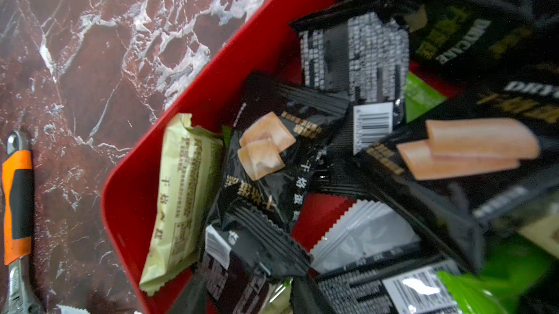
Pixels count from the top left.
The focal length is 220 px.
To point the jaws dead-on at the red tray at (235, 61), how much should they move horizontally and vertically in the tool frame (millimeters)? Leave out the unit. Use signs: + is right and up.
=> -6, 81
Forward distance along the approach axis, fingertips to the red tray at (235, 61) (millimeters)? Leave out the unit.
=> 44
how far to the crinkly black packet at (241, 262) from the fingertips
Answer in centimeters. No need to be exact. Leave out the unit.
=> 1
